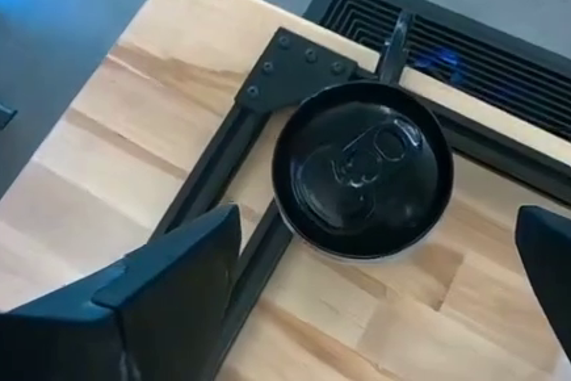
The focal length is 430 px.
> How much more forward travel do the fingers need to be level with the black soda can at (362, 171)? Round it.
2 cm.
